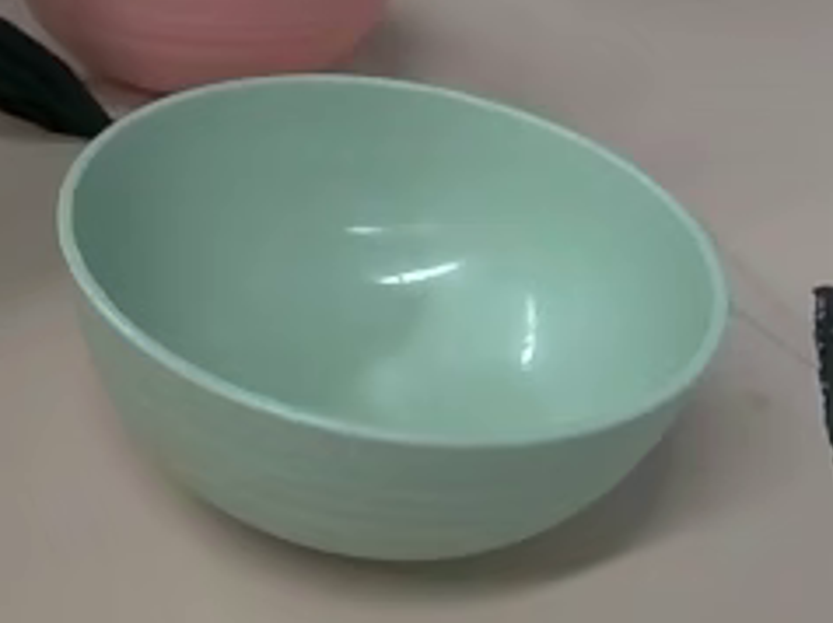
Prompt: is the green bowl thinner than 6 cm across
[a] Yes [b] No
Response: b

